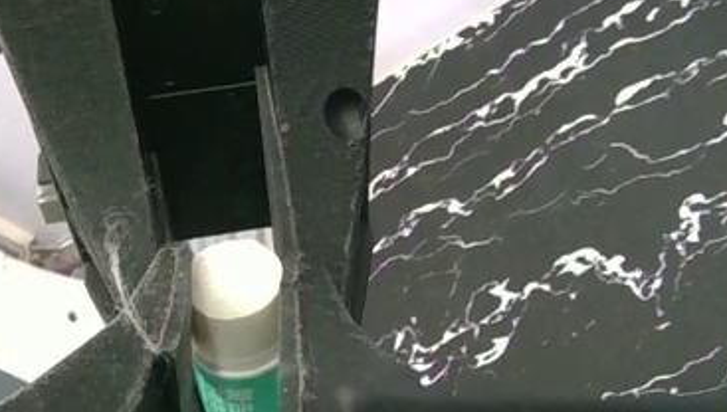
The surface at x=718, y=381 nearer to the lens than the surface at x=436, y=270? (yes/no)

Yes

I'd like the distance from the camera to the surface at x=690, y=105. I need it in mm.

~549 mm

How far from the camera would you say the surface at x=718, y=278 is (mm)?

~483 mm

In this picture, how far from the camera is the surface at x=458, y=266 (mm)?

~585 mm

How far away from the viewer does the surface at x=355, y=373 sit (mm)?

~90 mm

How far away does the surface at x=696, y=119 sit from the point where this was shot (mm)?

~541 mm

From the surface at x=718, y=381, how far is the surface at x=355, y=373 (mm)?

~414 mm

